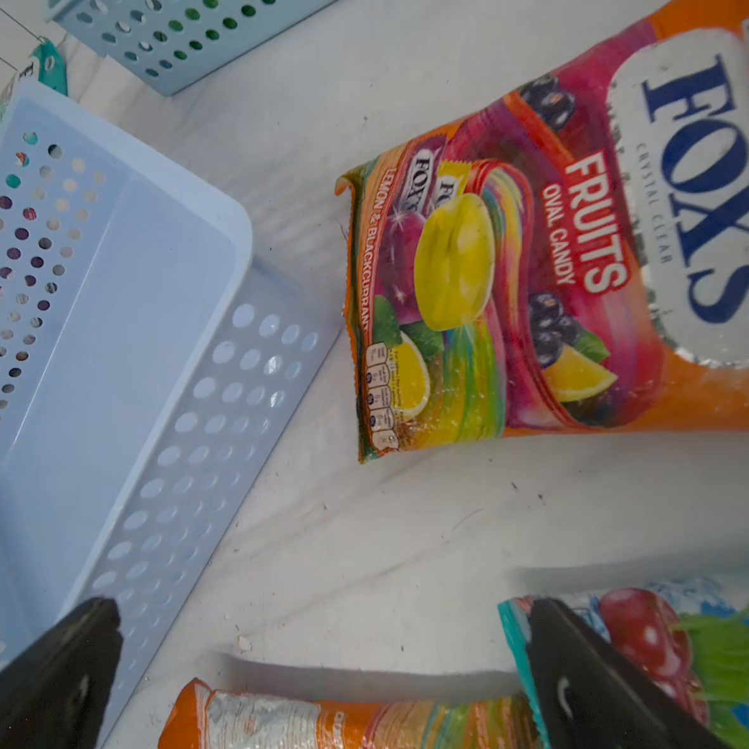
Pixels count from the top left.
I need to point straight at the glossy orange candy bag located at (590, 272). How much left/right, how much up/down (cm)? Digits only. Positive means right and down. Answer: +8.4, -5.6
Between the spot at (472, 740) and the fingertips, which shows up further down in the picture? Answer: the spot at (472, 740)
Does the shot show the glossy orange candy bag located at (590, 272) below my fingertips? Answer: no
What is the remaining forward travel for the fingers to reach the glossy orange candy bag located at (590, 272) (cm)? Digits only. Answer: 7.3
